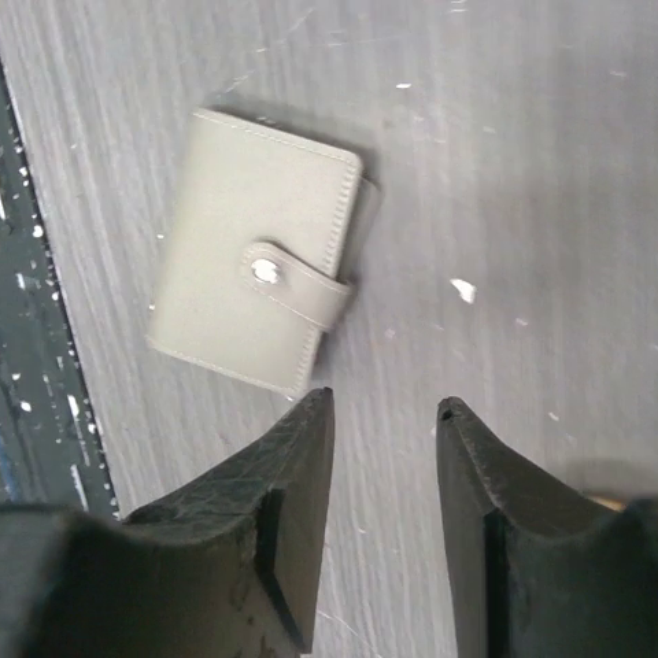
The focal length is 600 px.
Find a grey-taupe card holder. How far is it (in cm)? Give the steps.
Position in the image: (250, 294)
Edges: (235, 377), (287, 133)
Span in pixels = √((287 − 235)² + (377 − 133)²) = 249 px
Real span ≈ 10.2 cm
Depth = focal length × real span / span in pixels = 600 × 10.2 / 249 = 24.6 cm
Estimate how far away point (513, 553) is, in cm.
6.4
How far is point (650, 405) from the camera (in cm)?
24.8
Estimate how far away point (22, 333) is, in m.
0.293
